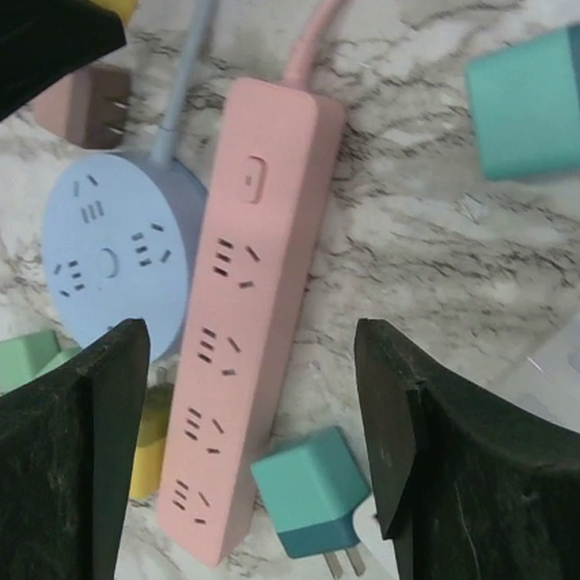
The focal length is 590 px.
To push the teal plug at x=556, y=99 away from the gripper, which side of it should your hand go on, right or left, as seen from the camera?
Left.

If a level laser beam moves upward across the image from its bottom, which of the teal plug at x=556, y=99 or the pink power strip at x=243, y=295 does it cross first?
The pink power strip.

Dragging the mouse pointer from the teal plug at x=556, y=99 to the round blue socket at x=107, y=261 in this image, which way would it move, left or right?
Left.

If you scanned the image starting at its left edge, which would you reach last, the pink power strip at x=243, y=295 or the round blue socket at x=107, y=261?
The pink power strip.

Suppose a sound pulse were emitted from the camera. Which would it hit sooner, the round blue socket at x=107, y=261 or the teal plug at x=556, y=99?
The teal plug.

